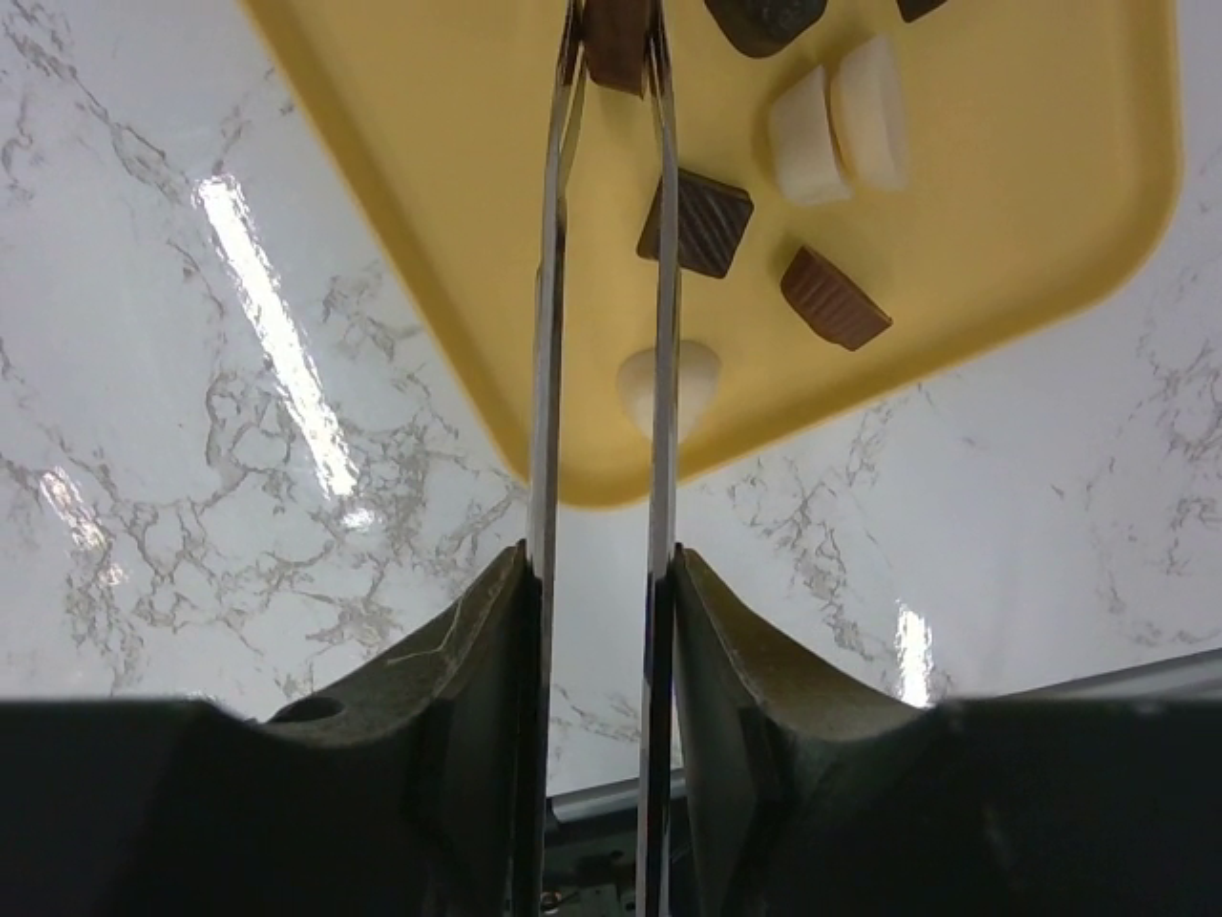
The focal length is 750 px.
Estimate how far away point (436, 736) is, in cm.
6.5
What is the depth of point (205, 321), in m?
0.223
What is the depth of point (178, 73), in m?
0.193
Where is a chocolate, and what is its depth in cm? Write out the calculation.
Location: (816, 287)
Opposite edges: (790, 265), (869, 340)
Size in pixels = √((869 − 790)² + (340 − 265)²) = 109 px
True size ≈ 3.3 cm
Distance = focal length × true size / size in pixels = 750 × 3.3 / 109 = 22.7 cm
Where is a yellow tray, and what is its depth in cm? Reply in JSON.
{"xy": [1041, 191], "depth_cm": 22.7}
